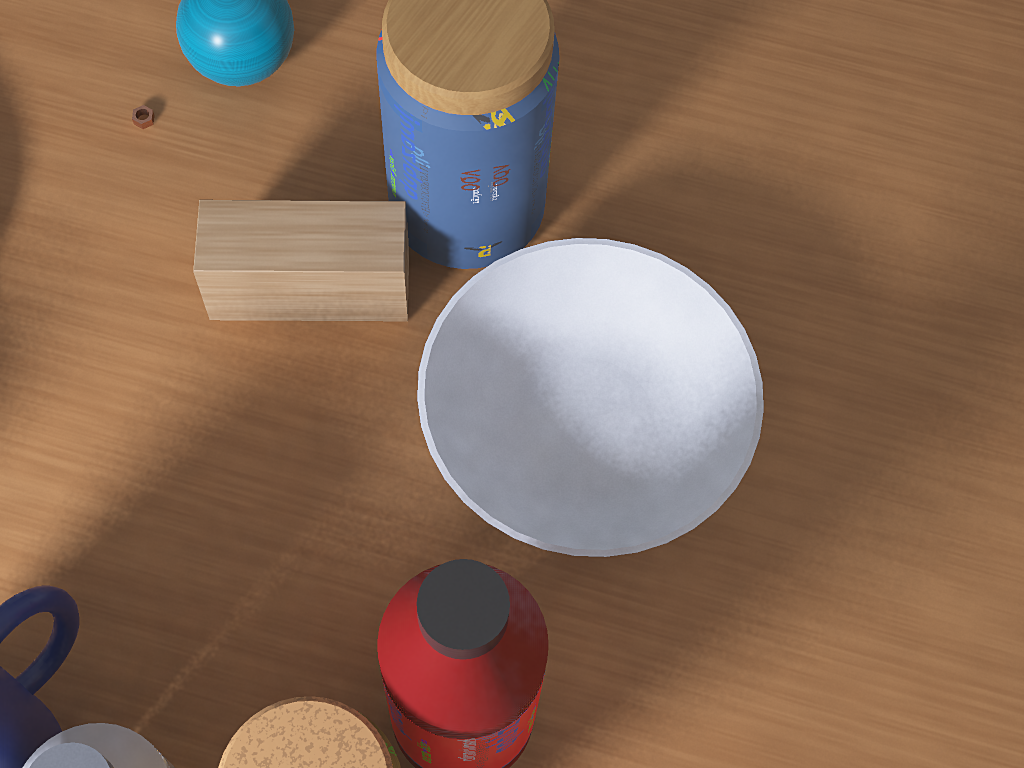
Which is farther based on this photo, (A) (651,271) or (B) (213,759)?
(A) (651,271)

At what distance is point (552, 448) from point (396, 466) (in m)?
0.071

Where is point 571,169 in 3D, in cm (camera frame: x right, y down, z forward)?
(2.9, -10.6, 76.2)

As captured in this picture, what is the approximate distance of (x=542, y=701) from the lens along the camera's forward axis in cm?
65.6

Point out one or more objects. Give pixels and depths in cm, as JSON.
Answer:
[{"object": "jar", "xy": [468, 122], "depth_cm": 62.2}, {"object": "block", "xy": [303, 260], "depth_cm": 68.1}]

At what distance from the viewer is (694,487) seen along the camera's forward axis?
2.219ft

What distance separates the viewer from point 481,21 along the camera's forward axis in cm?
62.0

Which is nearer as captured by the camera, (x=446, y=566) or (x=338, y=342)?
(x=446, y=566)

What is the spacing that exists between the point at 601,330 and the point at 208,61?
228mm

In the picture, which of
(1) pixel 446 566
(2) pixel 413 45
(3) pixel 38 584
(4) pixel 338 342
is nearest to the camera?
(1) pixel 446 566

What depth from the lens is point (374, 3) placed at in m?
0.798

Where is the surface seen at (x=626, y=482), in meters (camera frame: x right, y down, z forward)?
(0.051, 0.044, 0.693)

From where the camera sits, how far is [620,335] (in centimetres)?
71.8

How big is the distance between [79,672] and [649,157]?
0.361 meters

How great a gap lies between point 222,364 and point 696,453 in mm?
221

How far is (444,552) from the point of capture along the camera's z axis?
0.681 meters

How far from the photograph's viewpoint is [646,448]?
70.0 cm

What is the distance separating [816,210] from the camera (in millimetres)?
757
